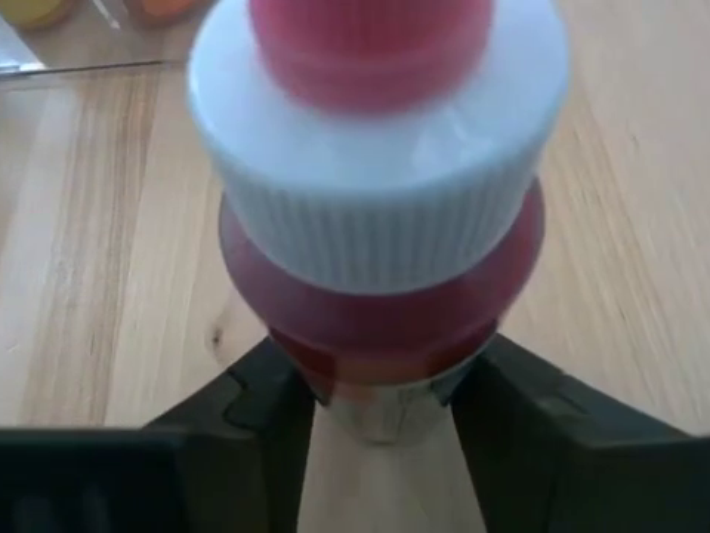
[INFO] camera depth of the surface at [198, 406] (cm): 6.5
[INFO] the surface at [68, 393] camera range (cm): 12.6
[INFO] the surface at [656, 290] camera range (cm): 12.0
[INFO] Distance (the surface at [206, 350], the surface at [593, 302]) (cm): 10.0
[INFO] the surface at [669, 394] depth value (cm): 11.0
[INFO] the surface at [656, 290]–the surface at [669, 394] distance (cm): 2.5
